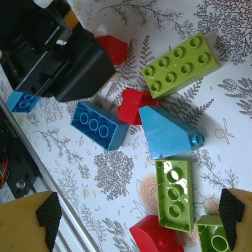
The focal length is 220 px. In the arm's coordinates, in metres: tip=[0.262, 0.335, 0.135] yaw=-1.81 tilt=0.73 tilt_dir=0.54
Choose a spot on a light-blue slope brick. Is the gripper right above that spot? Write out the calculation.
Light-blue slope brick: at (167, 131)
Where the gripper would land: (210, 161)
Gap right in the image ≈ -0.026 m
Gap up in the image ≈ 0.029 m
Image right, in the arm's axes = (cos(yaw), sin(yaw)) = (cos(-1.81), sin(-1.81)) = (-0.237, -0.972)
Image up, in the arm's axes = (-sin(yaw), cos(yaw)) = (0.972, -0.237)
Move = gap right · image right + gap up · image up = -0.026 · (-0.237, -0.972) + 0.029 · (0.972, -0.237) = (0.034, 0.018) m
New position = tip + move = (0.262, 0.335) + (0.034, 0.018) = (0.296, 0.353) m
Distance to move = √(0.034² + 0.018²) = 0.038 m
Lined up (within 0.02 m)? 0.038 ≥ 0.02, so no
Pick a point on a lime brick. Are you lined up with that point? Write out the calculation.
Lime brick: at (173, 200)
Where the gripper would land: (210, 161)
Gap right in the image ≈ -0.031 m
Gap up in the image ≈ -0.035 m
Image right, in the arm's axes = (cos(yaw), sin(yaw)) = (cos(-1.81), sin(-1.81)) = (-0.237, -0.972)
Image up, in the arm's axes = (-sin(yaw), cos(yaw)) = (0.972, -0.237)
Move = gap right · image right + gap up · image up = -0.031 · (-0.237, -0.972) + (-0.035) · (0.972, -0.237) = (-0.027, 0.038) m
New position = tip + move = (0.262, 0.335) + (-0.027, 0.038) = (0.235, 0.373) m
Distance to move = √((-0.027)² + 0.038²) = 0.047 m
Lined up (within 0.02 m)? 0.047 ≥ 0.02, so no
